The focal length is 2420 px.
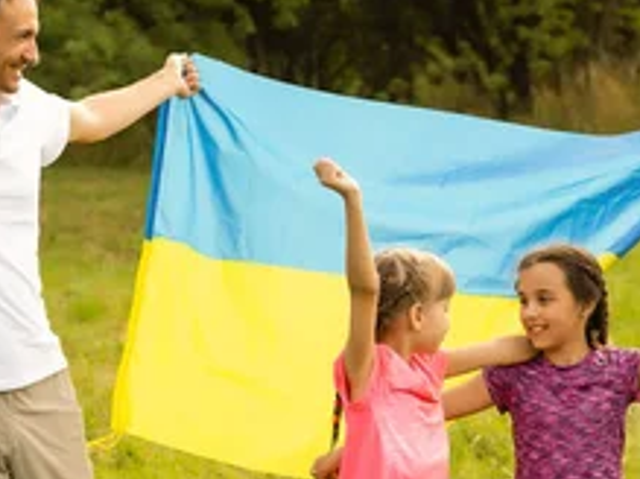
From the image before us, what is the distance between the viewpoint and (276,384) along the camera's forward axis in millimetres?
6454

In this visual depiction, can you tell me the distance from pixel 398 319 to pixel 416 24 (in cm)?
2305

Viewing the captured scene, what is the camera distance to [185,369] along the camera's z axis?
647 centimetres

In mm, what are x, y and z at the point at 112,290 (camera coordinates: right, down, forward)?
(-1152, 284, 13524)

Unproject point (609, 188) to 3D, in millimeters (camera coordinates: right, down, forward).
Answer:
(788, -139, 6557)

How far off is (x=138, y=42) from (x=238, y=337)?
16708 millimetres

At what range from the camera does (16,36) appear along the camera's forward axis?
16.7 feet

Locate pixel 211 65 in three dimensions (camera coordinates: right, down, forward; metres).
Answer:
(-0.30, -0.48, 6.65)

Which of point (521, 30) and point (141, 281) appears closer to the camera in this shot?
point (141, 281)

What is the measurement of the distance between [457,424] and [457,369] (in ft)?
11.9

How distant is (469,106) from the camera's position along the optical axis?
27209 millimetres

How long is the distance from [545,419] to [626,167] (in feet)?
4.17

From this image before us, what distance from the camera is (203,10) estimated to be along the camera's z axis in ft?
82.3

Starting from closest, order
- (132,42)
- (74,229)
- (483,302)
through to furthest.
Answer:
(483,302), (74,229), (132,42)

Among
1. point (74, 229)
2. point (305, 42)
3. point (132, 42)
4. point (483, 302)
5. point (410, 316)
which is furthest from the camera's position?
point (305, 42)

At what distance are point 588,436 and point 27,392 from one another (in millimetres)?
1287

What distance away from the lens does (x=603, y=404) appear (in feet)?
18.1

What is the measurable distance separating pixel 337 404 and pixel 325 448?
0.46ft

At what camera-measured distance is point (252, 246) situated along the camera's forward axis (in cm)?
654

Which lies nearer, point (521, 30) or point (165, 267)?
point (165, 267)

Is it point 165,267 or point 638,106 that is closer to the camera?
point 165,267

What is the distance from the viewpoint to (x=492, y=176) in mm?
6624

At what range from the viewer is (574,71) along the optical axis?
27.3 metres
